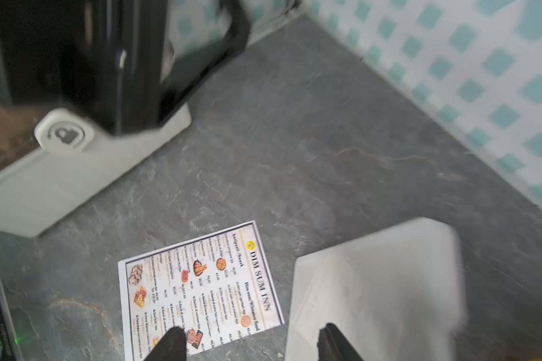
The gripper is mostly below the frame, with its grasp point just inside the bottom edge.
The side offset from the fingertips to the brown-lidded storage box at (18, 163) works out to 26.3 cm left.
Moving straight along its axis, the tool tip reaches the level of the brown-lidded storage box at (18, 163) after 20.2 cm.
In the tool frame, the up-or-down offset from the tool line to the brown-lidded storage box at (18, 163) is 0.3 cm up.
